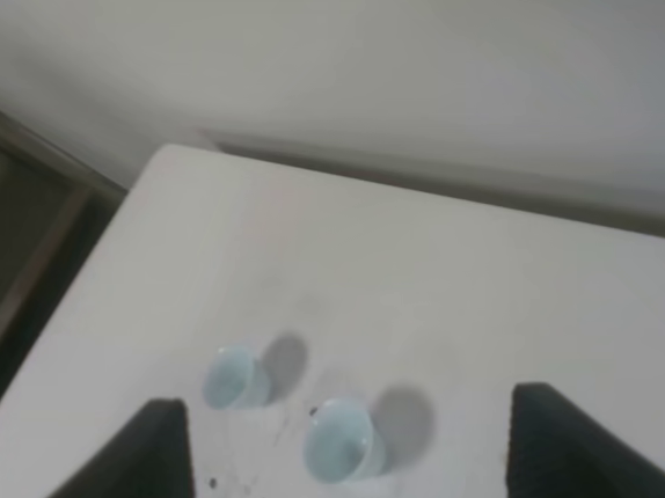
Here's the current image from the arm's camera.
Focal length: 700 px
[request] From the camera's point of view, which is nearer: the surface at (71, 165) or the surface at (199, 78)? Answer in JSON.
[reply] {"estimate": "surface at (199, 78)"}
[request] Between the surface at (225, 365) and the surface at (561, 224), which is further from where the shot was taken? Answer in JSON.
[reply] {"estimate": "surface at (225, 365)"}
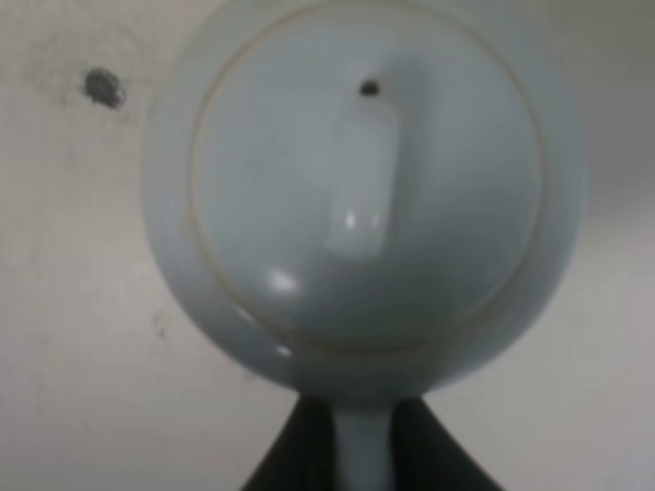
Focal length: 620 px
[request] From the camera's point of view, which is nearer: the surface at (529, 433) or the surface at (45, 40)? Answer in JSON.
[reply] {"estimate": "surface at (45, 40)"}
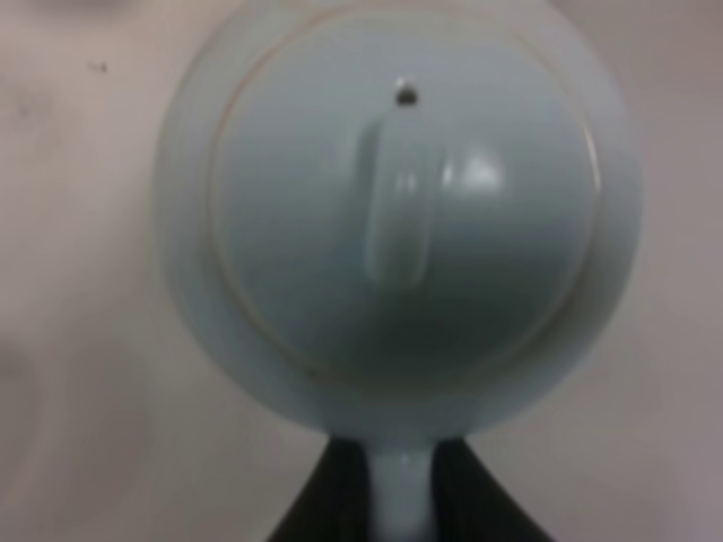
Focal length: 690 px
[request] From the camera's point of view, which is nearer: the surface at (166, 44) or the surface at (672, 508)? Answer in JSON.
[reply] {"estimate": "surface at (166, 44)"}
